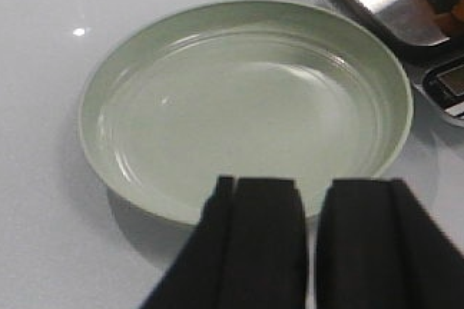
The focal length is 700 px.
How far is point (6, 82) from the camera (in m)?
0.476
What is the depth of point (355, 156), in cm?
40.9
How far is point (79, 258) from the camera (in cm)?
36.8
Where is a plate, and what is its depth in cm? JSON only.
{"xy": [235, 87], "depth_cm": 45.9}
